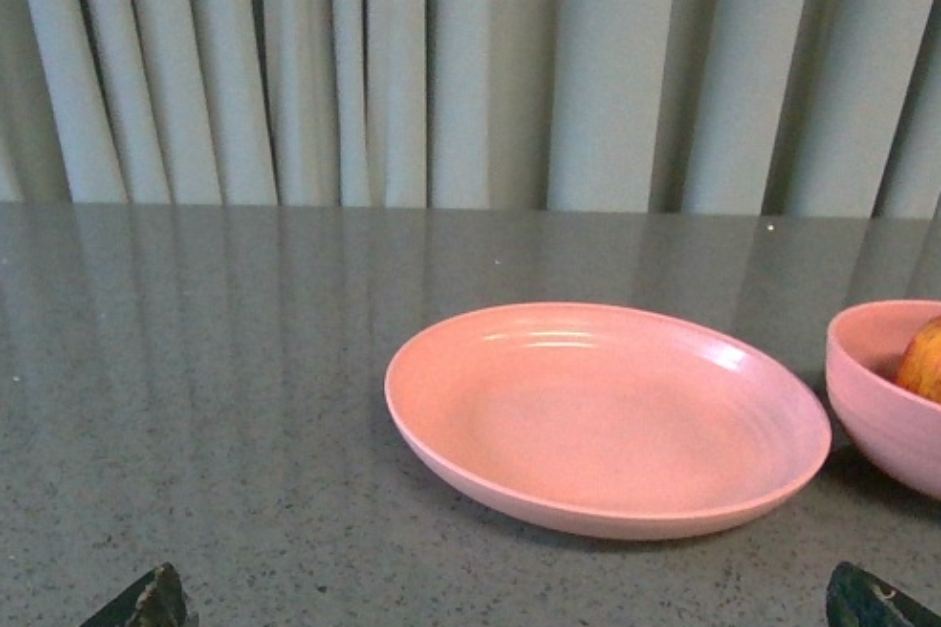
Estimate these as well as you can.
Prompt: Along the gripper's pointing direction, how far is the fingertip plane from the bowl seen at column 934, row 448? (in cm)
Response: 15.9 centimetres along the approach axis.

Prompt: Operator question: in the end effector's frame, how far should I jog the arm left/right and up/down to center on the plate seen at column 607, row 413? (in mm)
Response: The gripper should go 80 millimetres right and 115 millimetres down.

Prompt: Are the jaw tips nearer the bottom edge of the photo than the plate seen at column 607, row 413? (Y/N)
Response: Y.

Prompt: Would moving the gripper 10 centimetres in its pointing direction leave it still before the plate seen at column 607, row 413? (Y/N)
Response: Y

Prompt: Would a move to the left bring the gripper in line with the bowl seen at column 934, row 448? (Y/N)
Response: N

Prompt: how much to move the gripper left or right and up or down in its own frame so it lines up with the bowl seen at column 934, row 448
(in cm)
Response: The sideways and vertical offset from the gripper's axis to the bowl seen at column 934, row 448 is 18.0 centimetres right and 8.2 centimetres down.

